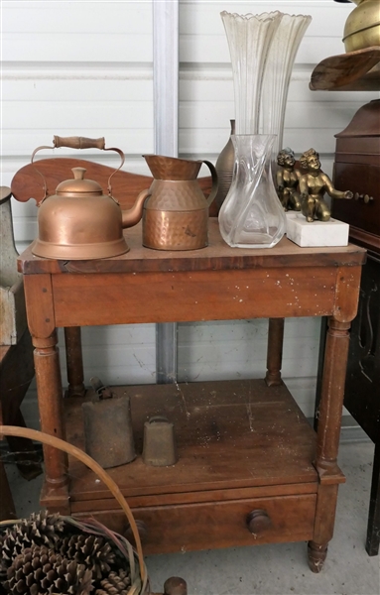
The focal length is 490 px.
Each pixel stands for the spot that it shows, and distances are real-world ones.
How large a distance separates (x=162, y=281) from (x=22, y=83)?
77 cm

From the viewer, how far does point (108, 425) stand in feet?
3.47

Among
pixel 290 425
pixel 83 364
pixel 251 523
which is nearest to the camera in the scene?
pixel 251 523

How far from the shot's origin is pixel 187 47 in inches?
51.2

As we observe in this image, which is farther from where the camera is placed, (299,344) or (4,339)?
(299,344)

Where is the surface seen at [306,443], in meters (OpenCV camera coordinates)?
(0.27, 0.34, 1.15)

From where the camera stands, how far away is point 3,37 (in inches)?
48.9

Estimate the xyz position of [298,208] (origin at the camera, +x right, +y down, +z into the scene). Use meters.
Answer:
(0.23, -0.19, 1.07)

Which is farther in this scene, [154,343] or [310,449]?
[154,343]

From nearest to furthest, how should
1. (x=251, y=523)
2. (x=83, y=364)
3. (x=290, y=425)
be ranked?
(x=251, y=523) < (x=290, y=425) < (x=83, y=364)

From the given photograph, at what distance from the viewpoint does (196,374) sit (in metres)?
1.56

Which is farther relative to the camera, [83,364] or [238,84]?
[83,364]

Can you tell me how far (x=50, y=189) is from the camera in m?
1.26

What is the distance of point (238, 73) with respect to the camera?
41.8 inches

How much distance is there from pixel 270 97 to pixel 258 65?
0.08m

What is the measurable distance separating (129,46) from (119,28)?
0.05 meters

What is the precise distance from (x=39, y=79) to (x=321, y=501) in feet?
4.04

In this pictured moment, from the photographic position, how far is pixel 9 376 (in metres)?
1.17

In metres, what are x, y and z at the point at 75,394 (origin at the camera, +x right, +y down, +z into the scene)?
(-0.32, 0.27, 1.39)

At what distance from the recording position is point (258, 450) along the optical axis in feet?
3.69

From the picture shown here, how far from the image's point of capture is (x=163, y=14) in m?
1.24

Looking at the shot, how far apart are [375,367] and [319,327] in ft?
1.56

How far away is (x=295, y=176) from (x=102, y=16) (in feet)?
2.20
